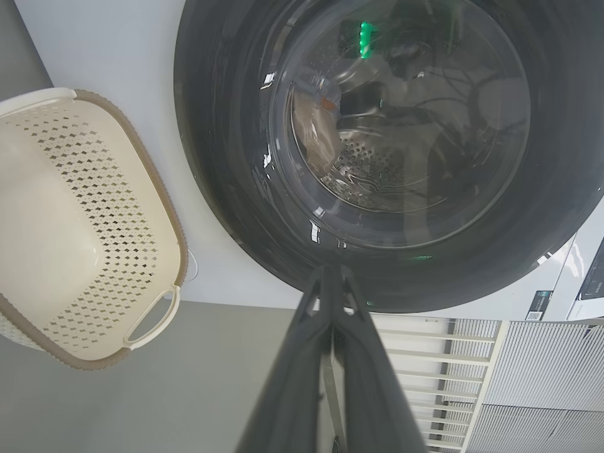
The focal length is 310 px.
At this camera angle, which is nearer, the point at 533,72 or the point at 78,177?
the point at 533,72

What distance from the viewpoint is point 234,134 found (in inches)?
13.89

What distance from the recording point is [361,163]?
40.0cm

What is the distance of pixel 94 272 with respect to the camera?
19.91 inches

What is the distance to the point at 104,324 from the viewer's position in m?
0.434

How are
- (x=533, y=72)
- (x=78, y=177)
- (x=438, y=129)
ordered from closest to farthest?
(x=533, y=72) → (x=438, y=129) → (x=78, y=177)

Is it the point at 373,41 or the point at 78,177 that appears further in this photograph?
the point at 78,177

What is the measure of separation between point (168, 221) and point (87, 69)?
21.5 cm

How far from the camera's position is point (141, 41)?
1.158 ft

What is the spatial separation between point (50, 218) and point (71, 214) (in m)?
0.029

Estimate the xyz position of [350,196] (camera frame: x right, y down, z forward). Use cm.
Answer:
(6.9, -4.2, 42.6)

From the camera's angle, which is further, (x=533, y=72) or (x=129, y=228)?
(x=129, y=228)

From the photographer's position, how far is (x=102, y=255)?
0.513 metres

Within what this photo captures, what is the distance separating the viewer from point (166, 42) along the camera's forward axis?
346mm

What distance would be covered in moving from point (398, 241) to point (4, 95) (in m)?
0.517

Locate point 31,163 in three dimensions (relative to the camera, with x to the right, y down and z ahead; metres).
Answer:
(-0.347, -0.082, 0.422)

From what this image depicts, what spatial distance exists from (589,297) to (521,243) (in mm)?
175

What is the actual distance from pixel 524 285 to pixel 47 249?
65.5 centimetres

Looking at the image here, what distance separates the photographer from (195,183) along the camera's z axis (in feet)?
1.455

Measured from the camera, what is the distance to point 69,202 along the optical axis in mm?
470

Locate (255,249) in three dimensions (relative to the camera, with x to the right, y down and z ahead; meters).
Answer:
(-0.060, 0.031, 0.421)

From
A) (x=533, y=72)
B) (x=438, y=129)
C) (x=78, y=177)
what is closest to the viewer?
(x=533, y=72)

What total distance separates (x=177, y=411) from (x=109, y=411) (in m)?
0.186
